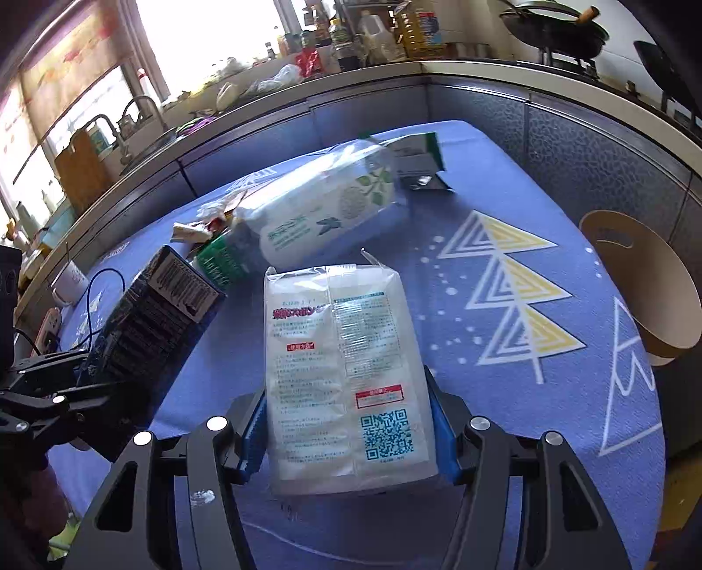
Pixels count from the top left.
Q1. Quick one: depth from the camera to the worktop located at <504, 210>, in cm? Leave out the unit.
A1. 19.6

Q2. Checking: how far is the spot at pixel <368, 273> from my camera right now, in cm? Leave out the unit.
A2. 11.8

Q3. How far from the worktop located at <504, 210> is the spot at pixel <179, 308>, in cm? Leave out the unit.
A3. 24.9

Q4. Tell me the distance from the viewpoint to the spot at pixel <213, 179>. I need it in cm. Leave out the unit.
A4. 62.7

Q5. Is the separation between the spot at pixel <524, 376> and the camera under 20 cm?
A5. Yes

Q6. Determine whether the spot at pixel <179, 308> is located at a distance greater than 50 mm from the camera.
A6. Yes

